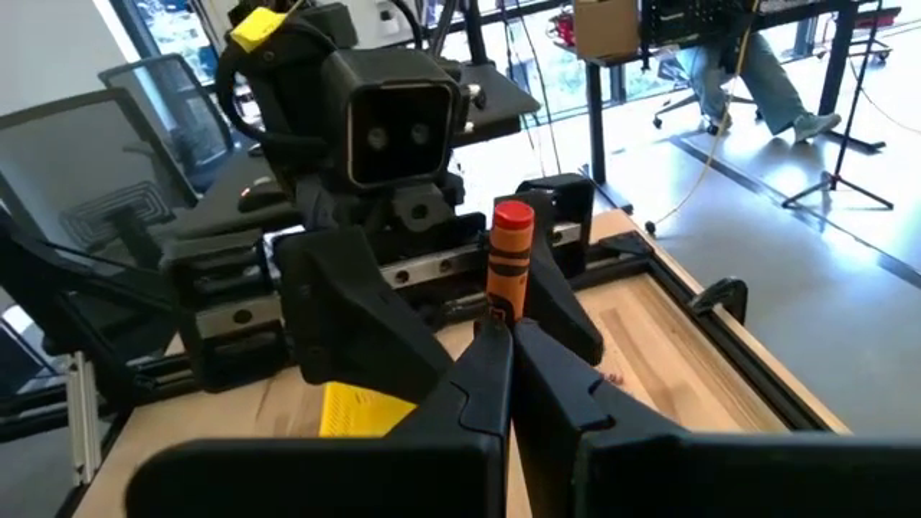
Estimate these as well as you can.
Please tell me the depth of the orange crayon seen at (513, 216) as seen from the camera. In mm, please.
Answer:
Measured from the camera, the orange crayon seen at (513, 216) is 92 millimeters away.
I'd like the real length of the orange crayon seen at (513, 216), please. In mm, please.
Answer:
The maximum extent of the orange crayon seen at (513, 216) is roughly 26 millimeters.
